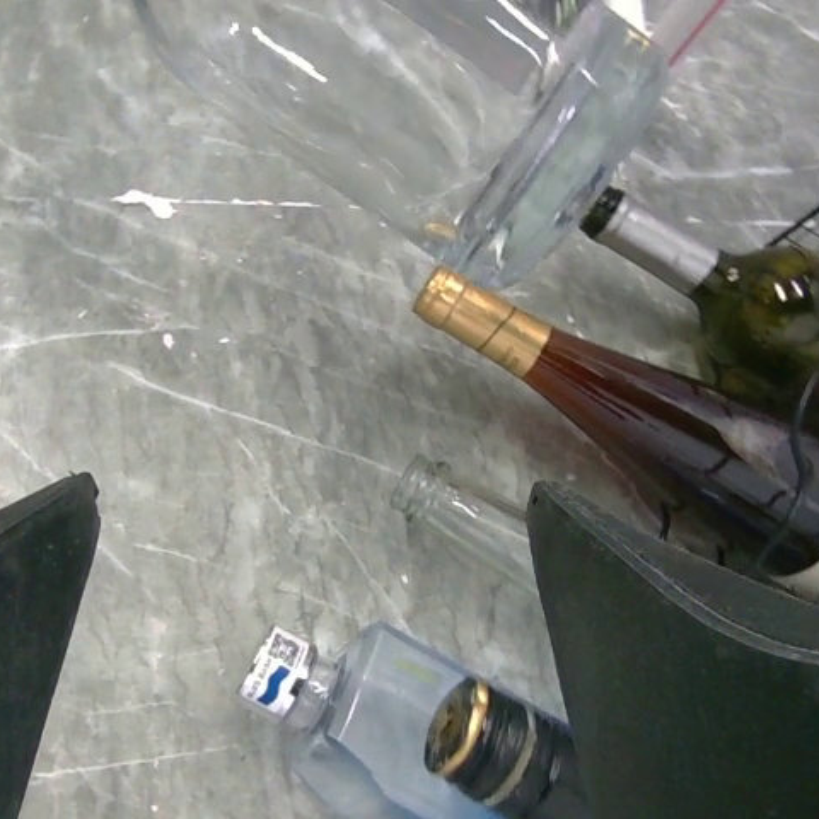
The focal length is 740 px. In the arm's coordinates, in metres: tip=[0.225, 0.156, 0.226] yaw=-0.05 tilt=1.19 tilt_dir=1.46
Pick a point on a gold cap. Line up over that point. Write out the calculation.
Gold cap: at (456, 306)
Where the gripper would land: (256, 586)
Gap right in the picture: about 0.087 m
Gap up in the picture: about 0.125 m
Picture right, in the arm's axes = (cos(yaw), sin(yaw)) = (cos(-0.05), sin(-0.05)) = (0.999, -0.050)
Picture up, in the arm's axes = (-sin(yaw), cos(yaw)) = (0.050, 0.999)
Move = gap right * picture right + gap up * picture up = 0.087 * (0.999, -0.050) + 0.125 * (0.050, 0.999) = (0.093, 0.121) m
Target = tip + move = (0.225, 0.156) + (0.093, 0.121) = (0.318, 0.277) m
Length of the move = sqrt(0.093^2 + 0.121^2) = 0.153 m
Lined up to begin with (within 0.02 m)? 0.153 >= 0.02, so no
